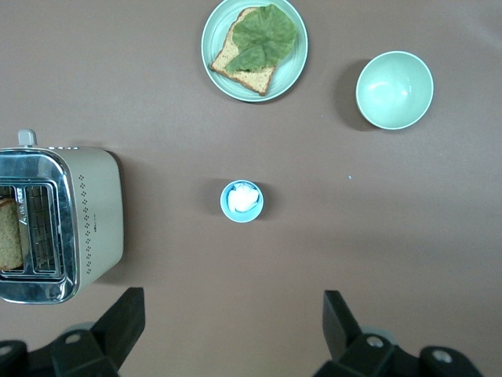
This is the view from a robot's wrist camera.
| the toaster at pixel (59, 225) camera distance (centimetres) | 46.9 |
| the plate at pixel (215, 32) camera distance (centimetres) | 58.1 |
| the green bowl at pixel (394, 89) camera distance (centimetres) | 57.8 |
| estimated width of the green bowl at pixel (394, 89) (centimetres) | 13.5 |
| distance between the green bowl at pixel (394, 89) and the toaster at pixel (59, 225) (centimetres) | 63.2 |
